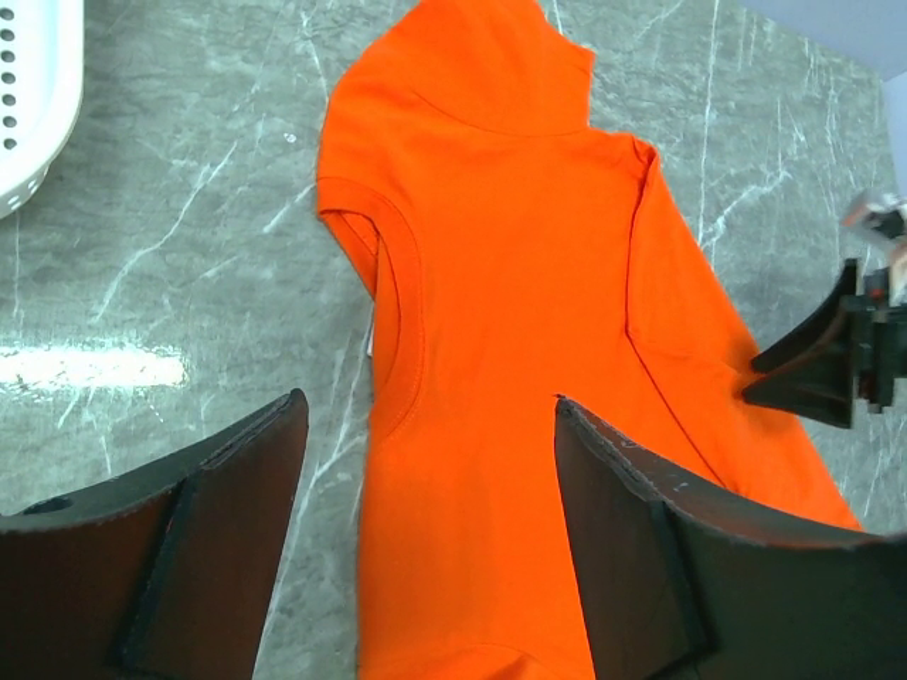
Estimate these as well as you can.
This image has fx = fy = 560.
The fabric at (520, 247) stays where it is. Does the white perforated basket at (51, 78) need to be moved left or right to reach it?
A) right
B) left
A
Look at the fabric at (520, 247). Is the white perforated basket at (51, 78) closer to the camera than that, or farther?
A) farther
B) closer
B
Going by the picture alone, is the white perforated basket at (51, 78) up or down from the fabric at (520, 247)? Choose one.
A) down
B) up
B
